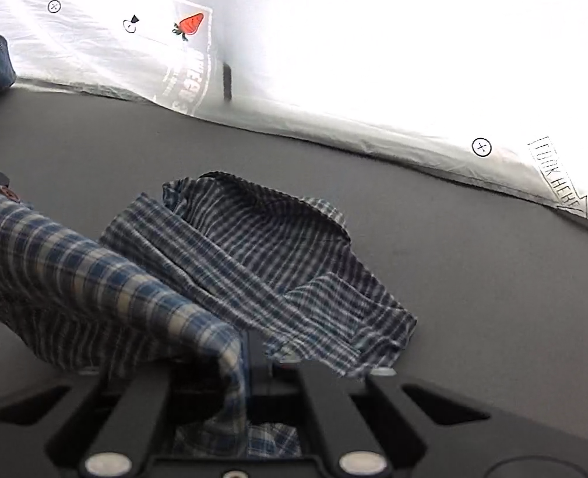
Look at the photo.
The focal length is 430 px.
Let me know the depth of the spot at <97, 463>. Give it in centimeters.
Answer:
5.2 centimeters
Estimate the camera's range to the spot at <27, 376>. Give it in centimeters.
Answer:
31.1 centimeters
The backlit white printed sheet seen at <346, 2> is how far from the camera (centimeters)?
Answer:
47.7 centimeters
am i right that the spot at <266, 21> is further from camera than the dark grey table seen at <491, 294>
Answer:
Yes
please estimate depth for the spot at <578, 108>
Give it in centimeters.
Answer:
46.0 centimeters
For the spot at <326, 402> and the spot at <535, 275>, whose distance to the camera is larger?
Answer:
The spot at <535, 275>
What's the camera's distance to the spot at <523, 245> (centimeters)?
Answer:
48.7 centimeters
In the actual world, the backlit white printed sheet seen at <346, 2> is how far from the spot at <523, 245> (centimeters)?
Answer:
36.8 centimeters
